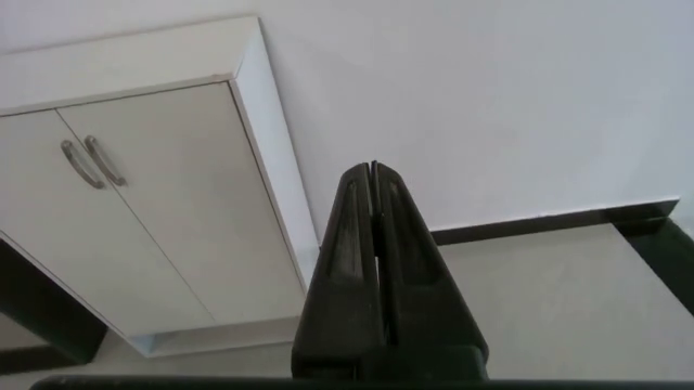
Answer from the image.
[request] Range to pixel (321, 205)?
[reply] 105.8 cm.
